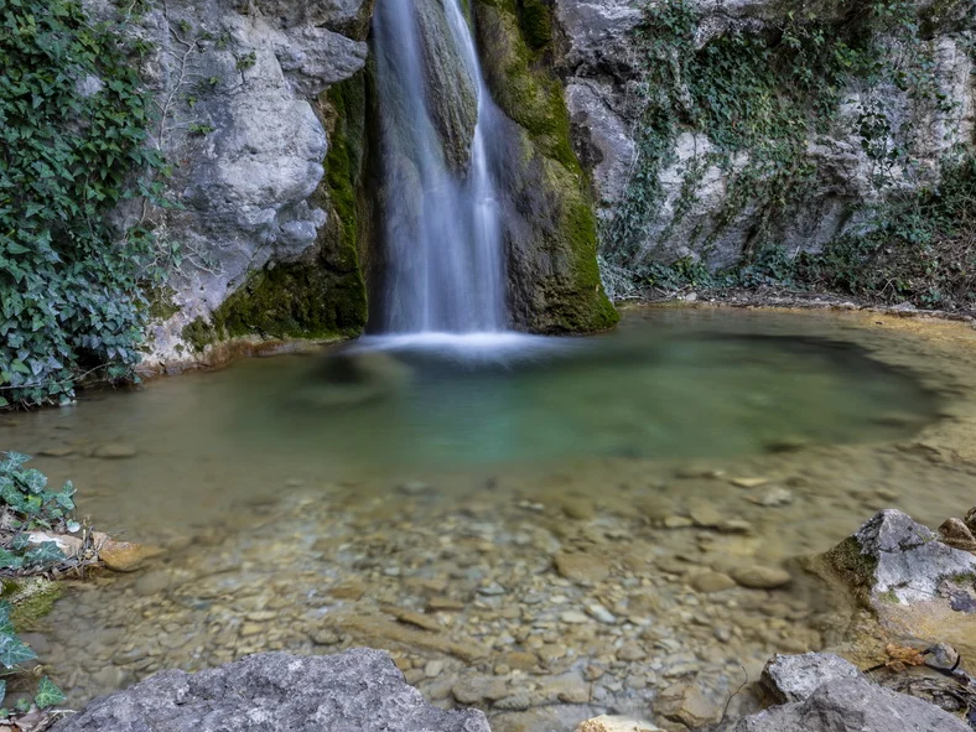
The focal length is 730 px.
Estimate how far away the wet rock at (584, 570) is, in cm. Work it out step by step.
Edges: (552, 560), (609, 574)
Physical span ≈ 24.9 cm
Span in pixels = sqrt((609 - 552)^2 + (574 - 560)^2) = 59 px
Distance from the camera = focal length * physical span / span in pixels = 730 * 24.9 / 59 = 308.1 cm
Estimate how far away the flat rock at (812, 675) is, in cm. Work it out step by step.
Edges: (761, 678), (861, 674)
Physical span ≈ 31.4 cm
Span in pixels = sqrt((861 - 761)^2 + (678 - 674)^2) = 100 px
Distance from the camera = focal length * physical span / span in pixels = 730 * 31.4 / 100 = 229.2 cm
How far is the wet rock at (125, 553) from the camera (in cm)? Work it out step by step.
Edges: (96, 544), (159, 555)
Physical span ≈ 27.5 cm
Span in pixels = sqrt((159 - 96)^2 + (555 - 544)^2) = 64 px
Distance from the camera = focal length * physical span / span in pixels = 730 * 27.5 / 64 = 313.7 cm
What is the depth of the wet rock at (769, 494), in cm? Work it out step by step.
Edges: (751, 497), (793, 497)
Physical span ≈ 22.2 cm
Span in pixels = 793 - 751 = 42 px
Distance from the camera = focal length * physical span / span in pixels = 730 * 22.2 / 42 = 385.9 cm
